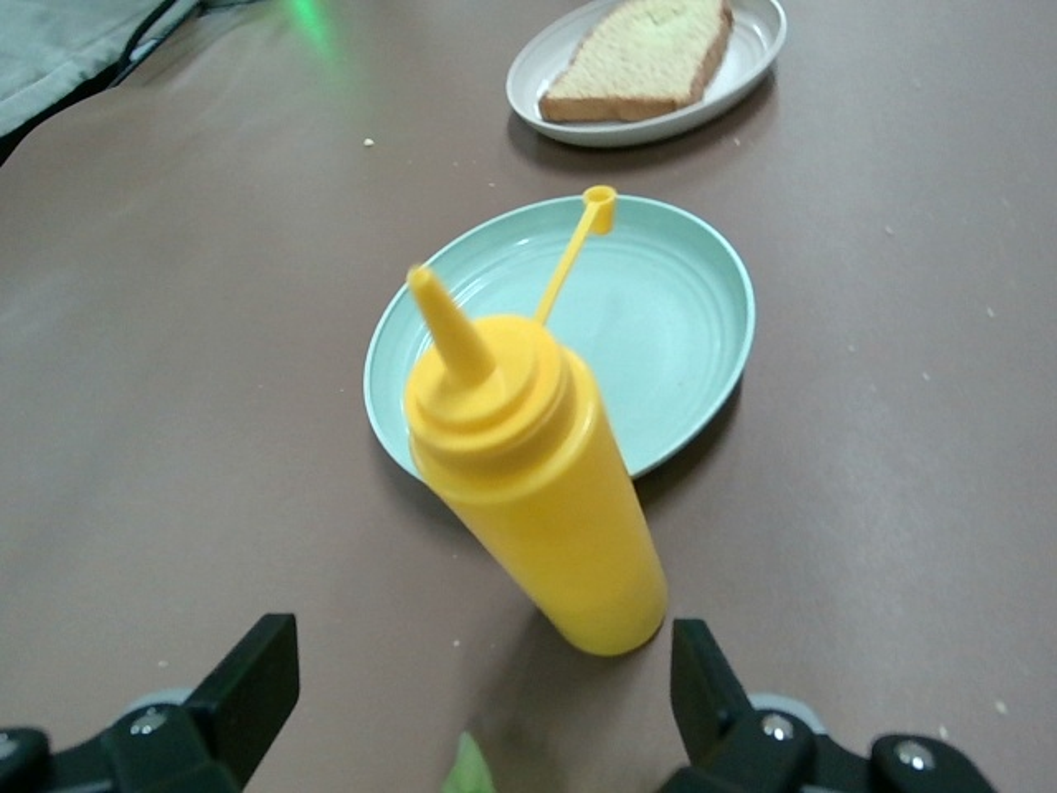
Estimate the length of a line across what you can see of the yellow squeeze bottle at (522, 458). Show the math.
Actual span ≈ 4.2 cm
Edges: (435, 490), (609, 428)
Apparent span = √((609 - 435)² + (490 - 428)²) = 185 px
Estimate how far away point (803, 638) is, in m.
0.23
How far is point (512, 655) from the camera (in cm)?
25.3
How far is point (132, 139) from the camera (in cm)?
69.1
